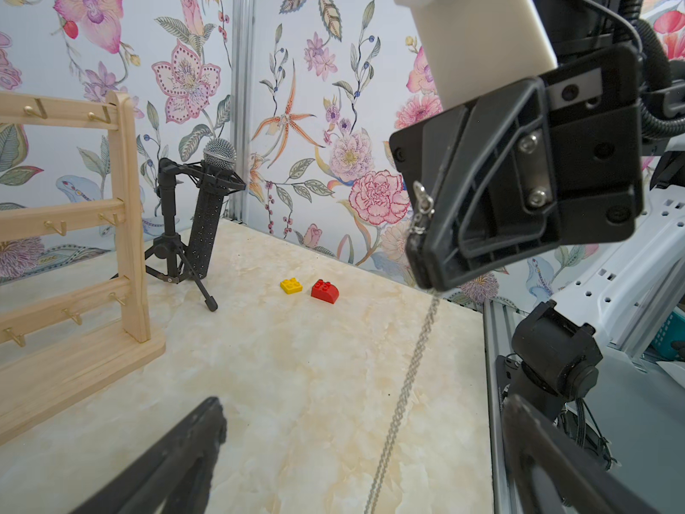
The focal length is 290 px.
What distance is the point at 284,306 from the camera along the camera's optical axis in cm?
52.7

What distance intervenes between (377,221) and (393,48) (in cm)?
35.9

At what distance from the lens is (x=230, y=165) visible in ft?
1.64

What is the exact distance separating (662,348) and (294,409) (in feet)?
2.46

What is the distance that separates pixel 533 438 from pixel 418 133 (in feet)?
0.38

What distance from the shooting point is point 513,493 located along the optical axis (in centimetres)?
30.5

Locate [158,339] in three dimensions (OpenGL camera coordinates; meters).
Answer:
(-0.239, -0.101, -0.400)

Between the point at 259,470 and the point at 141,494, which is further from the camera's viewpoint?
the point at 259,470

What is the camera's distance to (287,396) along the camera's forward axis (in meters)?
0.37

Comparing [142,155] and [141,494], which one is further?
[142,155]

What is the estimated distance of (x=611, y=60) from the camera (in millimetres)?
91

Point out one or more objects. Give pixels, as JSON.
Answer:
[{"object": "silver necklace", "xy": [407, 382]}]

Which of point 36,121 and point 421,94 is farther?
point 421,94

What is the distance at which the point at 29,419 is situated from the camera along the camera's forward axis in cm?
29.8

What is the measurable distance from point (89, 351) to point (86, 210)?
0.542ft

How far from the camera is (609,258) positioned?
12.86 inches

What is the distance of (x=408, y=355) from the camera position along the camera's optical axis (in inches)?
18.33

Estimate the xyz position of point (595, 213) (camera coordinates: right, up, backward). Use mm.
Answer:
(96, 16, -101)
